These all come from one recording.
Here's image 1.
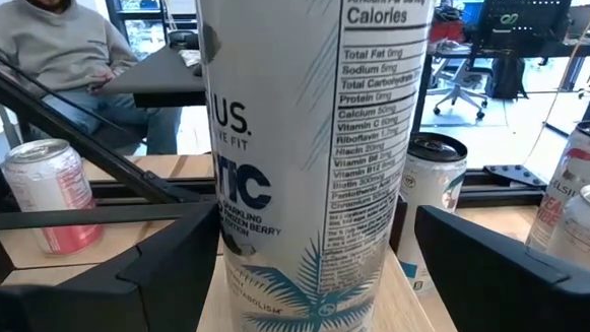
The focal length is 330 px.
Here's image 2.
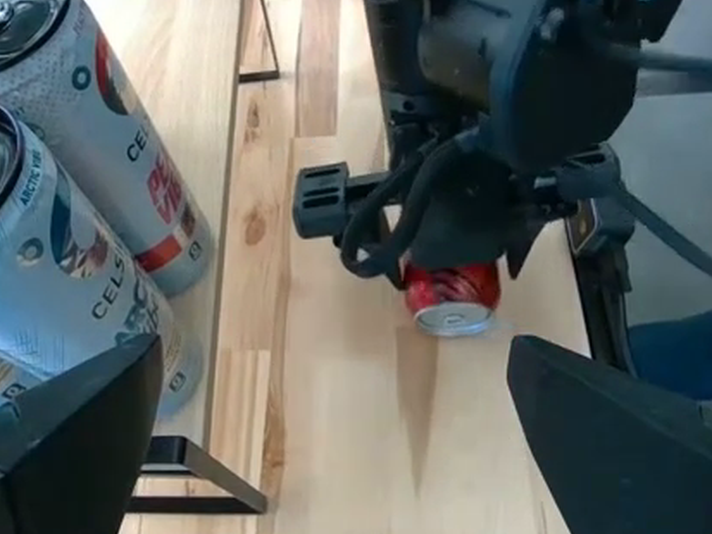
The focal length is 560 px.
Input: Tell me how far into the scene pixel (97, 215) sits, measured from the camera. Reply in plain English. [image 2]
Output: Close to 172 mm.
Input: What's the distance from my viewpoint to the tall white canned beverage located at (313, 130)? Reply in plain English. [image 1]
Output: It's 67 mm away.
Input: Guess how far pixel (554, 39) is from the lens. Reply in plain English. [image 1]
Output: The depth is 1795 mm.
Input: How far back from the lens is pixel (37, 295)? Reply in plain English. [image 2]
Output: Pixel (37, 295) sits about 145 mm away.
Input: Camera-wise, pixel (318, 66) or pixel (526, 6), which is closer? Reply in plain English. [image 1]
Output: Pixel (318, 66).
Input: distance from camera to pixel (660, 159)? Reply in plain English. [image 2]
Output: Around 1483 mm.
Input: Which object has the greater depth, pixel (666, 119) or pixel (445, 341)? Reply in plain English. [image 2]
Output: Pixel (666, 119) is the farther one.
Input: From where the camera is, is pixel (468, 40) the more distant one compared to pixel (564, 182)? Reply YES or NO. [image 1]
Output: YES
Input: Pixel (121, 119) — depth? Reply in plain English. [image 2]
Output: I'd say 195 mm.
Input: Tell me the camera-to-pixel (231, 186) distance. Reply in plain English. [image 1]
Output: The camera is 80 mm from pixel (231, 186).
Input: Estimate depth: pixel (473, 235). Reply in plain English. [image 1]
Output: The camera is 81 mm from pixel (473, 235).
